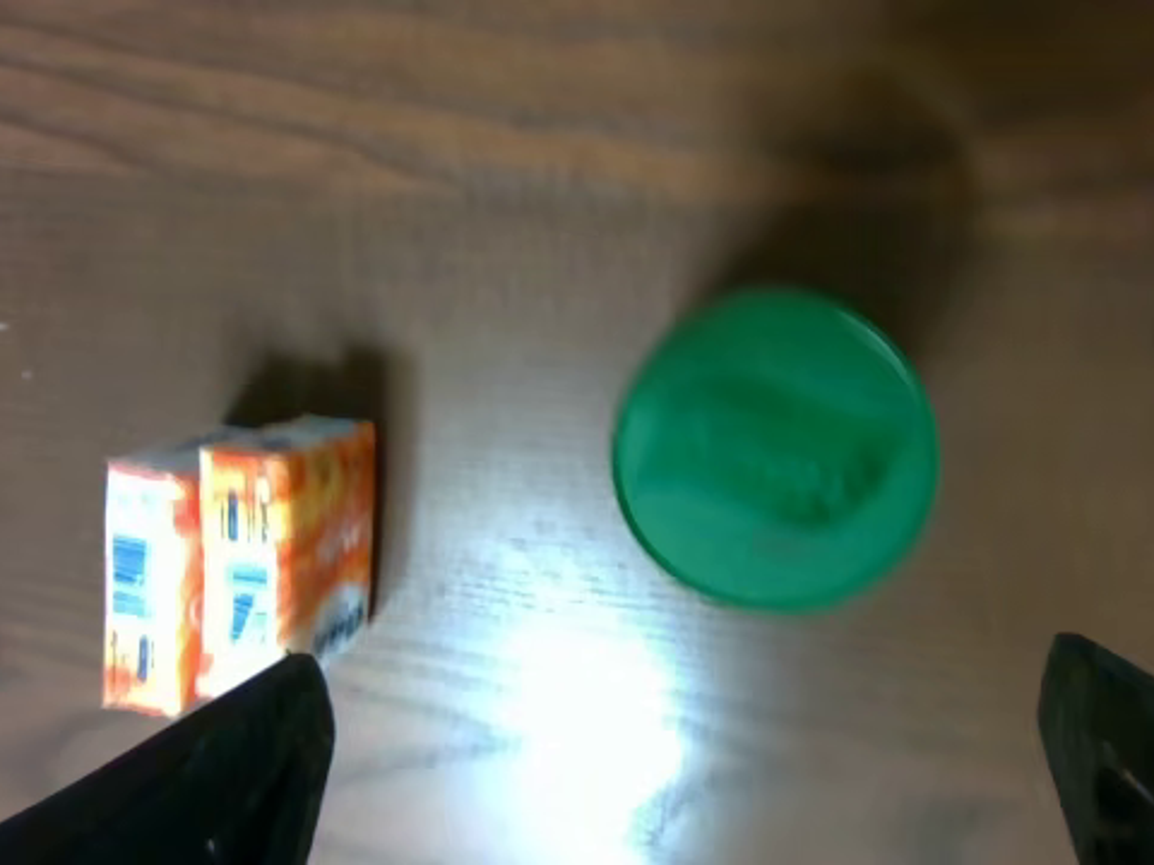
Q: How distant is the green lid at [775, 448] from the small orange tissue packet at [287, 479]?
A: My estimate is 13.3cm.
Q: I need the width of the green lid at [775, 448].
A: Best guess: 6.4cm.
